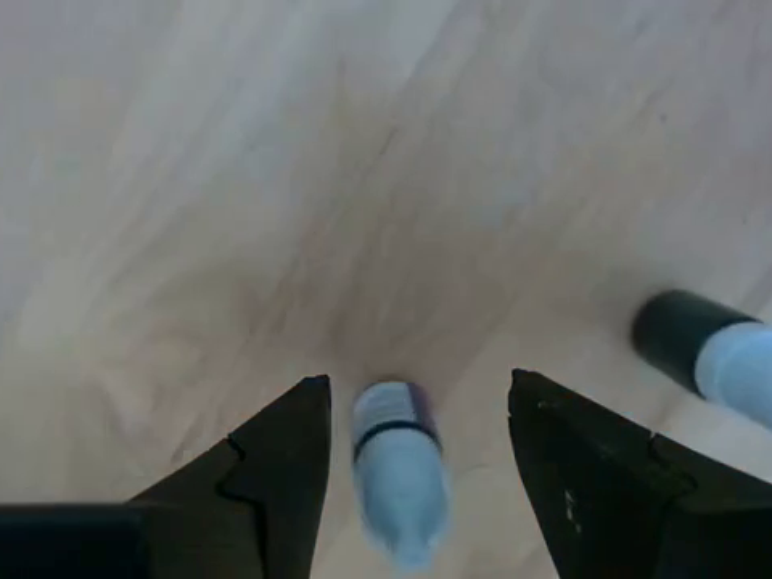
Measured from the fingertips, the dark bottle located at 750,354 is 6.1 centimetres away.
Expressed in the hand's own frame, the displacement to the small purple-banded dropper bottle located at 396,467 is 0.5 centimetres left, 0.4 centimetres down and 2.2 centimetres back.
